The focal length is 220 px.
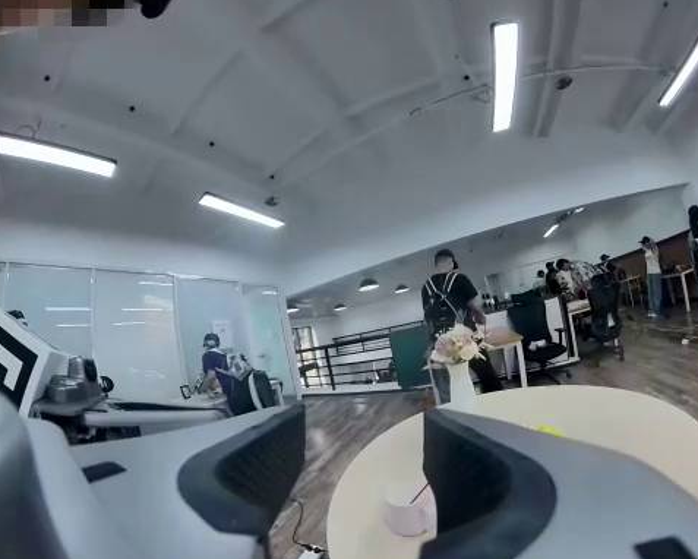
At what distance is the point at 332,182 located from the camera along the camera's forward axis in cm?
358.0

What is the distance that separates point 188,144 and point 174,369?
2.704 meters

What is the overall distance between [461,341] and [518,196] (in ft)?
10.282

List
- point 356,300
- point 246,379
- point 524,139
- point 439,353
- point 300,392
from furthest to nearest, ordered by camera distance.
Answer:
point 356,300 > point 300,392 > point 524,139 > point 246,379 > point 439,353

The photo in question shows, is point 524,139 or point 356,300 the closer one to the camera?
point 524,139

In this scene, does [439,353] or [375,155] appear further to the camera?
[375,155]

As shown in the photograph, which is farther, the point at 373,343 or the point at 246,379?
the point at 373,343

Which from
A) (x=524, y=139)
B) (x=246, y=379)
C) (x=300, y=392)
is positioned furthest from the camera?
(x=300, y=392)

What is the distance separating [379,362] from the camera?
3.663 meters

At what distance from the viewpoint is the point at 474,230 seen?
280.3cm

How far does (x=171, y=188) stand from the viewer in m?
2.517

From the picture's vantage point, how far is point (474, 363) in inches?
63.62

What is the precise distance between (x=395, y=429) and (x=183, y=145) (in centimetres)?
326.8

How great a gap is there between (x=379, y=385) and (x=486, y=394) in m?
2.858

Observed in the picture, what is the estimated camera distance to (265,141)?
8.315ft

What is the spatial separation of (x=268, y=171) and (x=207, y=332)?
2476 mm

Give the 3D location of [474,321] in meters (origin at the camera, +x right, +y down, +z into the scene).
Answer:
(1.046, 0.336, 1.643)

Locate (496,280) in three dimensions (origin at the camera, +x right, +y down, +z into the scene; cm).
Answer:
(380.0, -3.9, 499.9)

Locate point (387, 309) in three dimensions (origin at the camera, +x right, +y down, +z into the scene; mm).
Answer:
(904, 713, 5150)

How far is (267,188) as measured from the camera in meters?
3.205

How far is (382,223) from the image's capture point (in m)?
3.481

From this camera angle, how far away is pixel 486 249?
16.648 ft

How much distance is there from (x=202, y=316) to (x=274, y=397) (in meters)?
1.689
